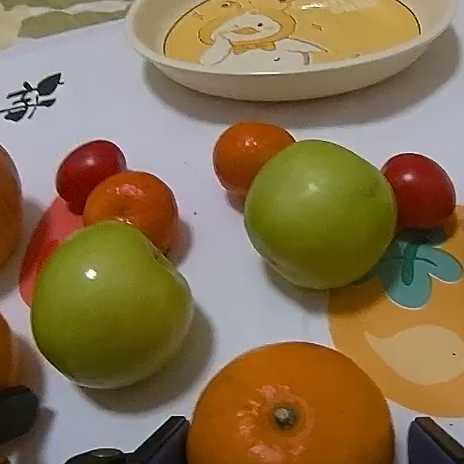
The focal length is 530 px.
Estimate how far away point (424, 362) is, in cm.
17.8
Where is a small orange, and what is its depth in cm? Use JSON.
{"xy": [290, 440], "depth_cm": 11.2}
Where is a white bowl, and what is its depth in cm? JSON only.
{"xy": [274, 22], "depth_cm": 30.1}
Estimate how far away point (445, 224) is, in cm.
21.0
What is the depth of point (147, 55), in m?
0.240
